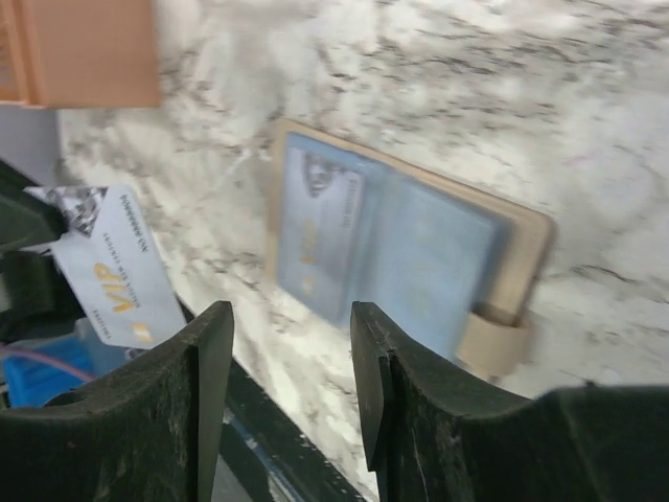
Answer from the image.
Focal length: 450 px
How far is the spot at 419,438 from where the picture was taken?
about 6.4 centimetres
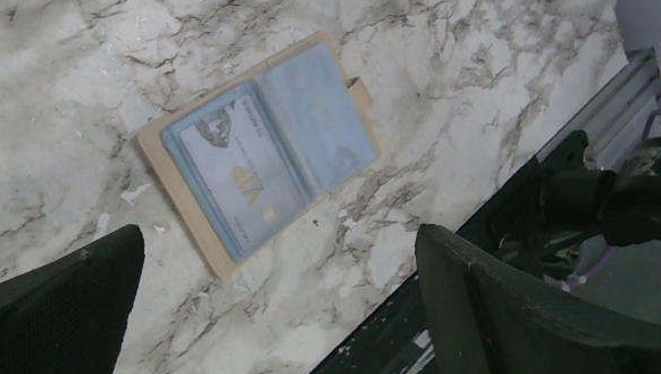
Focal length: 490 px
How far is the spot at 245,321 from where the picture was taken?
about 32.4 centimetres
